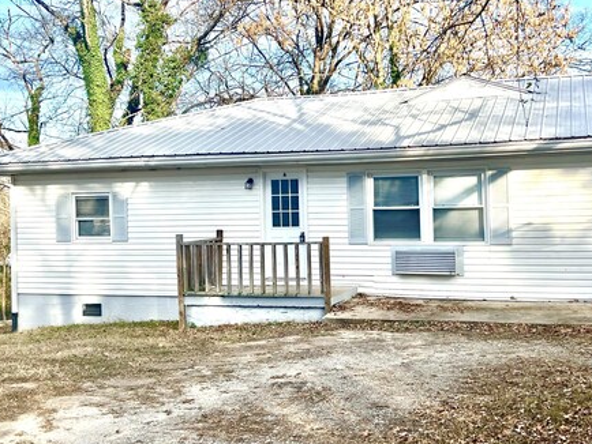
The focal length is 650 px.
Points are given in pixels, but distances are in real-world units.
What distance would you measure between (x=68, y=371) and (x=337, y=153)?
5.14m

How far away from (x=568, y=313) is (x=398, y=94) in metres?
6.12

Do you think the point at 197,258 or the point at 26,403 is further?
the point at 197,258

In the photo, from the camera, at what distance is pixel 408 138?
10.3 metres

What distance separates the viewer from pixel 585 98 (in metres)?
11.0

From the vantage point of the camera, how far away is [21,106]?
2053cm

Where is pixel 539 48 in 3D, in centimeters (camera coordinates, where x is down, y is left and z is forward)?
(-479, -671, 1767)

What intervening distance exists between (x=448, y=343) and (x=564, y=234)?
3.47 metres

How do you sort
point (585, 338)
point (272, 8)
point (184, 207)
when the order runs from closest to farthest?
point (585, 338) < point (184, 207) < point (272, 8)

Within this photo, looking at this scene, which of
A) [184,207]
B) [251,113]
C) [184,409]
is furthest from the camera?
[251,113]

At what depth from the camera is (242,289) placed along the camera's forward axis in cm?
996

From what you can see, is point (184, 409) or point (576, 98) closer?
point (184, 409)

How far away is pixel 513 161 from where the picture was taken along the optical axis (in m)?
9.76

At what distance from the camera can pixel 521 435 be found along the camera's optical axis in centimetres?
394

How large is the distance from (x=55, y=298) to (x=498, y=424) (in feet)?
32.5

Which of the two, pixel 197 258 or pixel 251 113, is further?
pixel 251 113

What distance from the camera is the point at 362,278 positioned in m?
10.7

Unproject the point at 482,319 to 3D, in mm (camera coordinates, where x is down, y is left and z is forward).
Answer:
(1292, -2473, 8645)

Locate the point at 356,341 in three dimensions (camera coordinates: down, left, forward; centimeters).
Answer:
(141, -72, 773)

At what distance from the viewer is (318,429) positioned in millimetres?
4459

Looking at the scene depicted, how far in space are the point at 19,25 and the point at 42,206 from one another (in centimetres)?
1125

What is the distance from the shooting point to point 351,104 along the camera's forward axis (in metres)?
13.3

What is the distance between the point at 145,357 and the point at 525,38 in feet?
42.4
